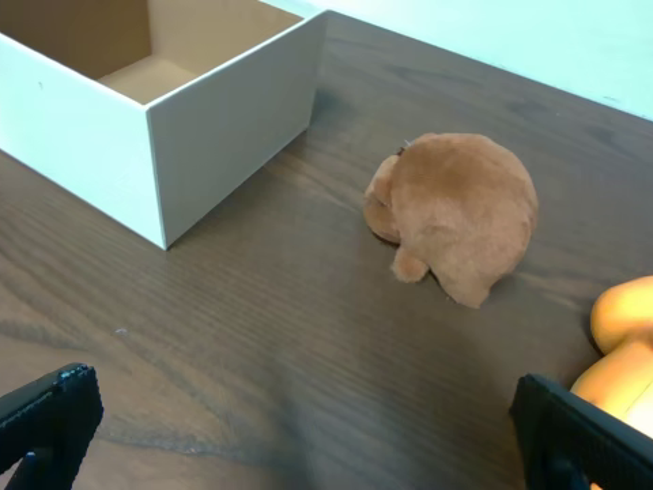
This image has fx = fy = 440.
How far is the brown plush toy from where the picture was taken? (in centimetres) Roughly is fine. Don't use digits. twenty-five centimetres
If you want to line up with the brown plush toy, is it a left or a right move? right
